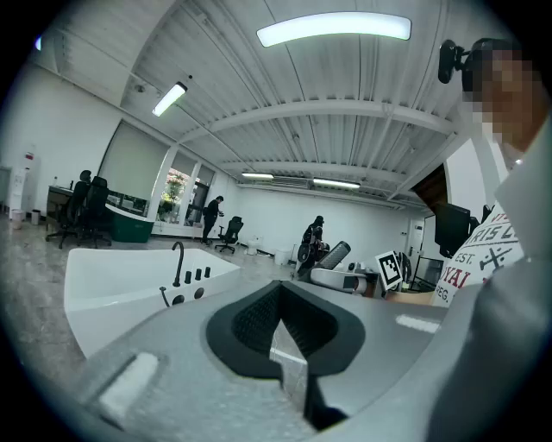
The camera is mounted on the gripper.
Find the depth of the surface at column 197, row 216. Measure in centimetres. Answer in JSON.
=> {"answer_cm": 424.5}
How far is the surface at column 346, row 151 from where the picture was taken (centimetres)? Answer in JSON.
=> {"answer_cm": 220.8}
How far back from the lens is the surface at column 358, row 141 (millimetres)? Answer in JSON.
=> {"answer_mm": 1825}
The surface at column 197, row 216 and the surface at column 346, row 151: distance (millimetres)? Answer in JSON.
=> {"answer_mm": 4807}
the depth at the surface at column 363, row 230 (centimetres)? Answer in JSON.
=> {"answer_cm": 364.4}
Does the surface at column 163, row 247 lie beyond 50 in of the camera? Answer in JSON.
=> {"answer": true}
